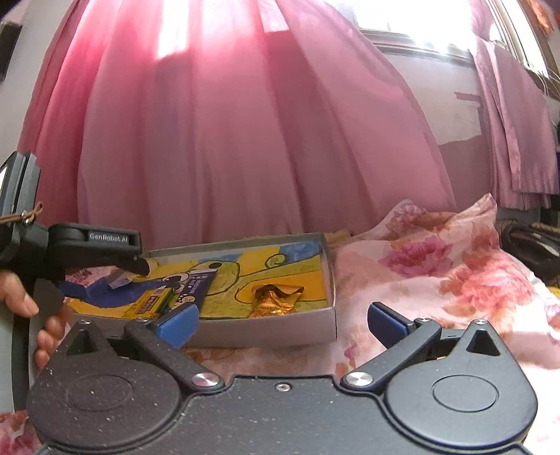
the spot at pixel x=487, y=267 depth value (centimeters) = 28.6
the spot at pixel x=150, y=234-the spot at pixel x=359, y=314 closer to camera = spot at pixel x=359, y=314
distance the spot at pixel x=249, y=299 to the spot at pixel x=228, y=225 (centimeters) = 32.0
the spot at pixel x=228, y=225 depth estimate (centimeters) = 60.3
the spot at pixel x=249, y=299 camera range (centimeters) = 31.5
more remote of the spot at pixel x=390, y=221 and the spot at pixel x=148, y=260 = spot at pixel x=148, y=260
